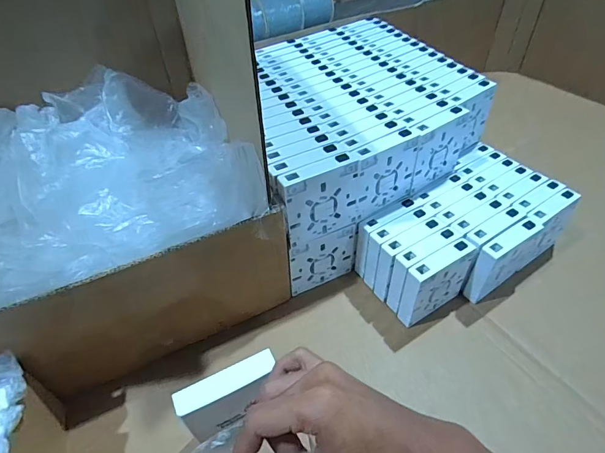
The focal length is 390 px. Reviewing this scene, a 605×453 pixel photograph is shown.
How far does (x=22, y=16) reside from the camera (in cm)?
44.2

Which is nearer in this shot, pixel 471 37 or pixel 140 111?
pixel 140 111

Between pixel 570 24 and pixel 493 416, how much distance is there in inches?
40.12

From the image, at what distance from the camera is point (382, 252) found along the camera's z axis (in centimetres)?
43.2

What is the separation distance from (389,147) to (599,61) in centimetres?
87.3

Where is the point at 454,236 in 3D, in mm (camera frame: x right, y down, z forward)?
(171, 11, 433)

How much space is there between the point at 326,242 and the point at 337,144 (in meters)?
0.113

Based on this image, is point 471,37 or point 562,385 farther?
point 471,37

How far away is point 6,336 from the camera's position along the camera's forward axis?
32.1cm

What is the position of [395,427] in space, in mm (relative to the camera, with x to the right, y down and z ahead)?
(56, 121, 233)

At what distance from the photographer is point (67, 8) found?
18.10 inches

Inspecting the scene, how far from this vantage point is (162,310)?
386 mm

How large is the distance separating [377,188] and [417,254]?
87mm

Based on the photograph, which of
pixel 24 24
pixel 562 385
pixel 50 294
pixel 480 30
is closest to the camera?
pixel 50 294

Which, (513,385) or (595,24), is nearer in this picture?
(513,385)

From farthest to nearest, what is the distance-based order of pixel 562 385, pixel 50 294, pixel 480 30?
pixel 480 30 → pixel 562 385 → pixel 50 294

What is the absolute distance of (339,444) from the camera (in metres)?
0.224

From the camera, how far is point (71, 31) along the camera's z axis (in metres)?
0.473

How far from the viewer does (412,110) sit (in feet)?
1.539

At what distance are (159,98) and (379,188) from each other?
328 mm

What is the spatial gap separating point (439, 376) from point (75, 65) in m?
0.567

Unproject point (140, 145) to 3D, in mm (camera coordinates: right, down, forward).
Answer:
(-203, -101, 489)

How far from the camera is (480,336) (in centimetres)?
43.4
